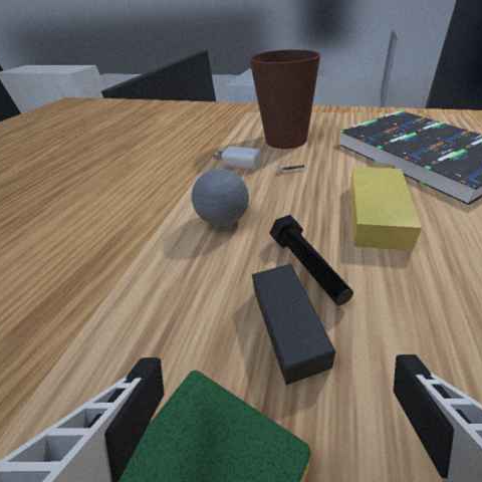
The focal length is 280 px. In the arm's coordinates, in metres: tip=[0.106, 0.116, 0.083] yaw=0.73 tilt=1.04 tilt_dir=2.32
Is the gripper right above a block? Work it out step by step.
Block: at (292, 324)
Going straight down, the gripper lands at: (284, 434)
Offset right in the picture ~ 0.007 m
Offset up in the picture ~ 0.050 m
Picture right, in the arm's axes = (cos(yaw), sin(yaw)) = (cos(0.73), sin(0.73)) = (0.745, 0.667)
Picture up, in the arm's axes = (-sin(yaw), cos(yaw)) = (-0.667, 0.745)
Move = offset right * picture right + offset up * picture up = 0.007 * (0.745, 0.667) + 0.050 * (-0.667, 0.745) = (-0.028, 0.042) m
Target = tip + move = (0.106, 0.116) + (-0.028, 0.042) = (0.078, 0.158) m
Length of the move = sqrt((-0.028)**2 + 0.042**2) = 0.050 m
Lined up (within 0.02 m)? 0.050 >= 0.02, so no
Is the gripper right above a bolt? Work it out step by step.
Bolt: at (310, 259)
Going straight down, the gripper lands at: (284, 434)
Offset right in the picture ~ 0.024 m
Offset up in the picture ~ 0.108 m
Picture right, in the arm's axes = (cos(yaw), sin(yaw)) = (cos(0.73), sin(0.73)) = (0.745, 0.667)
Picture up, in the arm's axes = (-sin(yaw), cos(yaw)) = (-0.667, 0.745)
Move = offset right * picture right + offset up * picture up = 0.024 * (0.745, 0.667) + 0.108 * (-0.667, 0.745) = (-0.054, 0.096) m
Target = tip + move = (0.106, 0.116) + (-0.054, 0.096) = (0.052, 0.212) m
Length of the move = sqrt((-0.054)**2 + 0.096**2) = 0.110 m
Lined up (within 0.02 m)? 0.110 >= 0.02, so no
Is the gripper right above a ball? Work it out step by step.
Ball: at (220, 197)
Going straight down, the gripper lands at: (284, 434)
Offset right in the picture ~ -0.049 m
Offset up in the picture ~ 0.164 m
Picture right, in the arm's axes = (cos(yaw), sin(yaw)) = (cos(0.73), sin(0.73)) = (0.745, 0.667)
Picture up, in the arm's axes = (-sin(yaw), cos(yaw)) = (-0.667, 0.745)
Move = offset right * picture right + offset up * picture up = -0.049 * (0.745, 0.667) + 0.164 * (-0.667, 0.745) = (-0.146, 0.089) m
Target = tip + move = (0.106, 0.116) + (-0.146, 0.089) = (-0.040, 0.205) m
Length of the move = sqrt((-0.146)**2 + 0.089**2) = 0.171 m
Lined up (within 0.02 m)? 0.171 >= 0.02, so no
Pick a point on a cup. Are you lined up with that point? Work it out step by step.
Cup: at (285, 93)
Going straight down, the gripper lands at: (284, 434)
Offset right in the picture ~ 0.014 m
Offset up in the picture ~ 0.339 m
Picture right, in the arm's axes = (cos(yaw), sin(yaw)) = (cos(0.73), sin(0.73)) = (0.745, 0.667)
Picture up, in the arm's axes = (-sin(yaw), cos(yaw)) = (-0.667, 0.745)
Move = offset right * picture right + offset up * picture up = 0.014 * (0.745, 0.667) + 0.339 * (-0.667, 0.745) = (-0.216, 0.262) m
Target = tip + move = (0.106, 0.116) + (-0.216, 0.262) = (-0.110, 0.378) m
Length of the move = sqrt((-0.216)**2 + 0.262**2) = 0.340 m
Lined up (within 0.02 m)? 0.340 >= 0.02, so no
